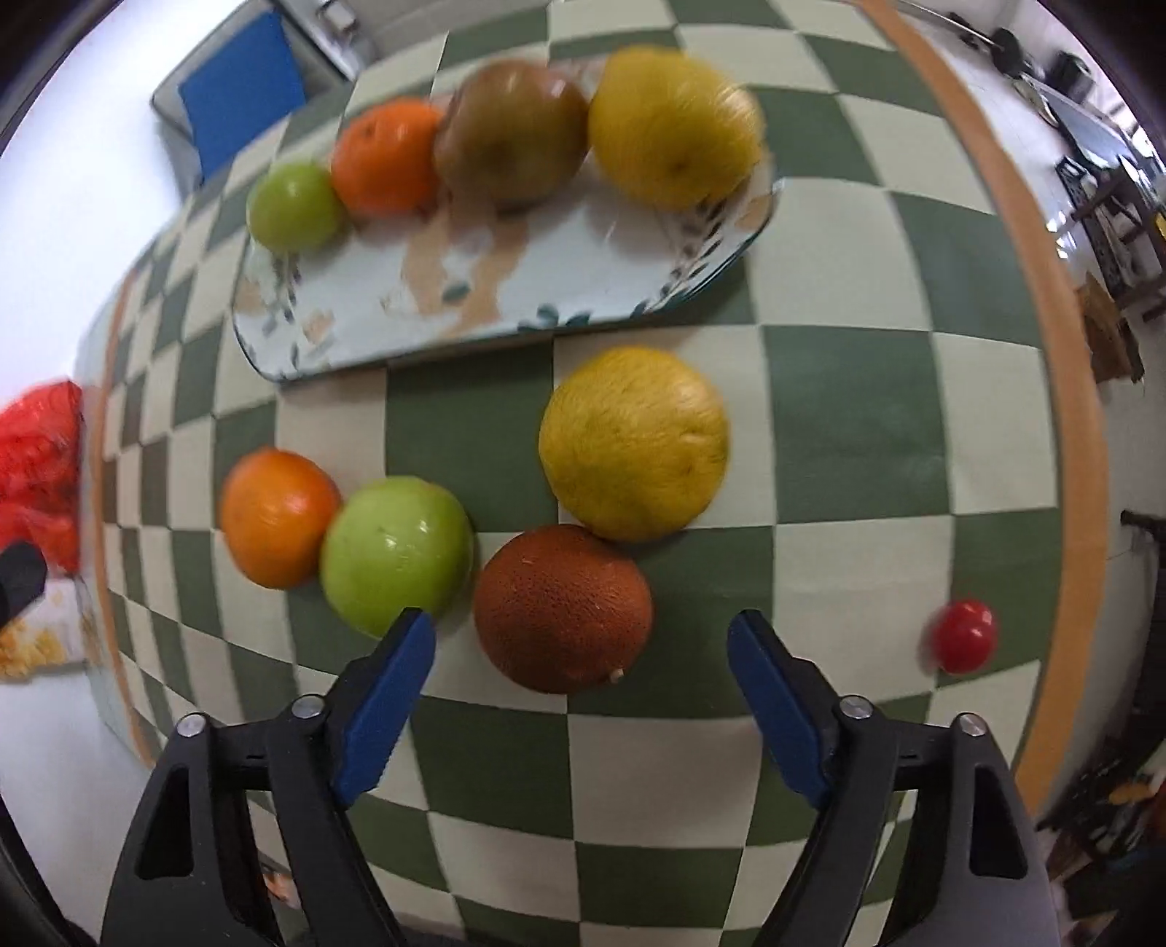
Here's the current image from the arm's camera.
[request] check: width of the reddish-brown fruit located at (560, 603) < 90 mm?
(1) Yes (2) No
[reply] 1
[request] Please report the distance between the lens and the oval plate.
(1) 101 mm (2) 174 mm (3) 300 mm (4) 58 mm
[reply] 2
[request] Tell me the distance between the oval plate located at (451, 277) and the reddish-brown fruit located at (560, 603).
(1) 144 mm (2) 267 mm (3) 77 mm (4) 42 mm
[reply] 1
